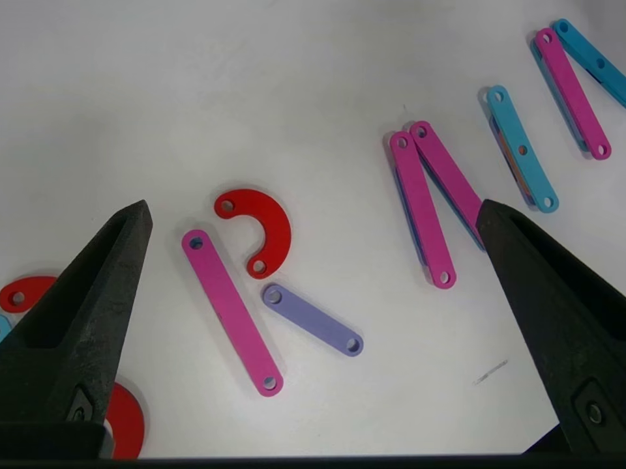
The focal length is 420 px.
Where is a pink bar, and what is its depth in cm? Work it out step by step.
Position in the image: (200, 251)
Opposite edges: (189, 231), (274, 394)
Apparent size = √((274 − 189)² + (394 − 231)²) = 184 px
Physical size ≈ 13.2 cm
Depth = focal length × physical size ÷ apparent size = 420 × 13.2 ÷ 184 = 30.1 cm
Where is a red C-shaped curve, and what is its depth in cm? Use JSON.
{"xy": [250, 202], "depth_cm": 31.0}
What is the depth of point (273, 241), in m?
0.311
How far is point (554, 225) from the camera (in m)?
0.372
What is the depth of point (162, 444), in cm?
29.0
